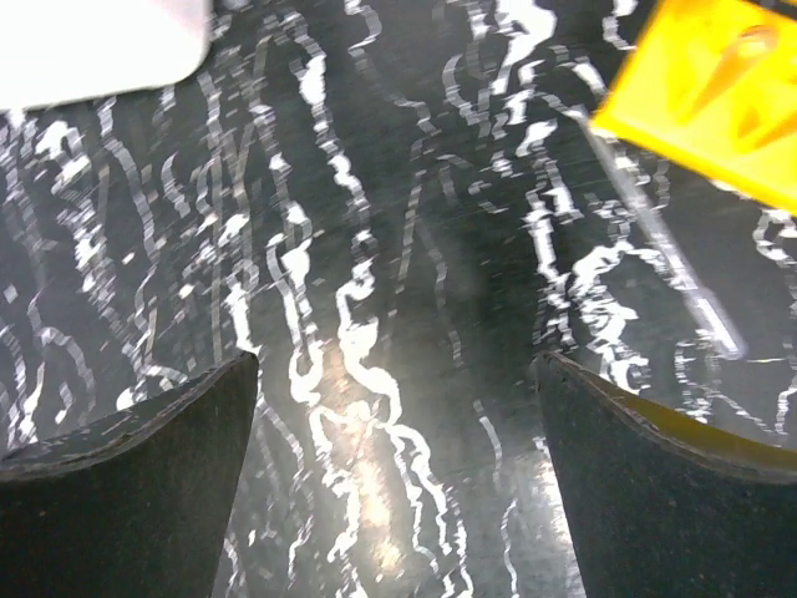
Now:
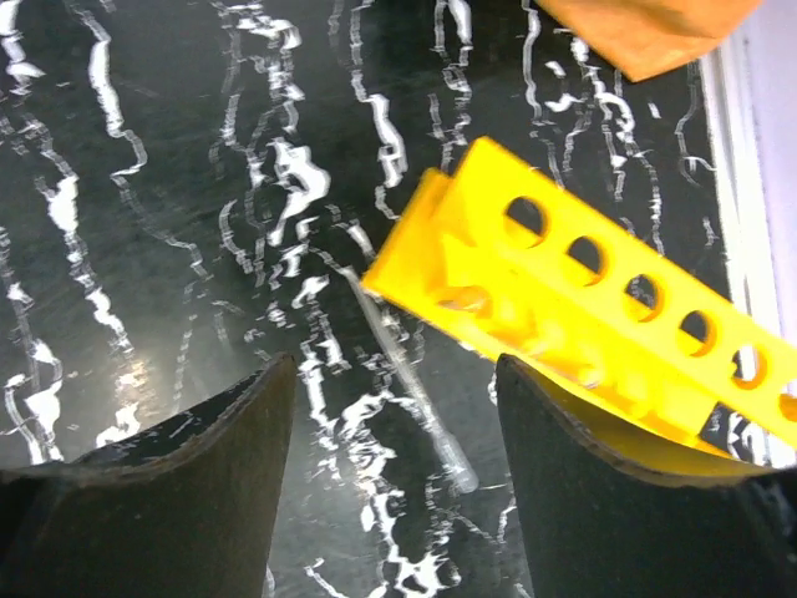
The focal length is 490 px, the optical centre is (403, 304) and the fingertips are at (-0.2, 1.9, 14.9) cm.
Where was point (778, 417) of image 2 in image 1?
out of view
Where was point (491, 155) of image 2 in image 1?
out of view
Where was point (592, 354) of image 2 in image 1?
out of view
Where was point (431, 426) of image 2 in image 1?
[680, 281]
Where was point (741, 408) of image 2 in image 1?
out of view
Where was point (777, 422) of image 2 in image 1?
out of view
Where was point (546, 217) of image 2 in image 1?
out of view
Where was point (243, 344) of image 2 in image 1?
[468, 197]
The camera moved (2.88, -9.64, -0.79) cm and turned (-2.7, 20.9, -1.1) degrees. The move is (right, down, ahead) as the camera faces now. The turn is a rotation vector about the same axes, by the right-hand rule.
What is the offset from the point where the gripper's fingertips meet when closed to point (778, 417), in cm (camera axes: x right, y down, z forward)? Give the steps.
Match in image 1: out of view, so can't triangulate
Depth by eye ≈ 22.6 cm
Right of the camera ≈ 17.6 cm
Down from the camera ≈ 5.3 cm
Offset = (right, down, depth) − fingertips = (17.6, 5.3, 22.6) − (-0.2, 1.9, 14.9) = (17.8, 3.4, 7.7) cm
Would closing now pinch that exact spot? no
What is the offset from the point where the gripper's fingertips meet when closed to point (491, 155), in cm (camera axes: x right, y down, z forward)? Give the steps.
Match in image 1: out of view, so can't triangulate
Depth by eye ≈ 19.6 cm
Right of the camera = (x − centre x) × depth ÷ focal length = (491 − 403) × 19.6 ÷ 490 = 3.5 cm
Down from the camera = (y − centre y) × depth ÷ focal length = (155 − 304) × 19.6 ÷ 490 = -6.0 cm
Offset = (right, down, depth) − fingertips = (3.5, -6.0, 19.6) − (-0.2, 1.9, 14.9) = (3.7, -7.9, 4.7) cm
Would closing now pinch that exact spot? no
